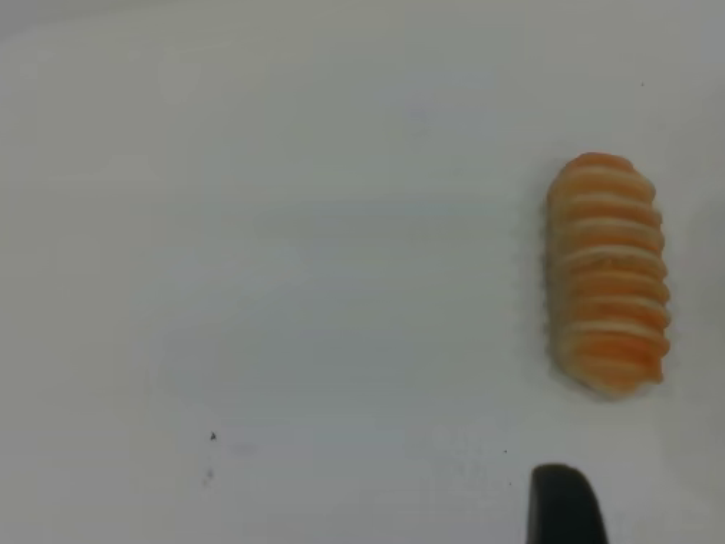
To fit around the bread at (606, 289), the fingers should spread 6.5 cm.
The camera sees the bread at (606, 289) at a depth of 46.6 cm.
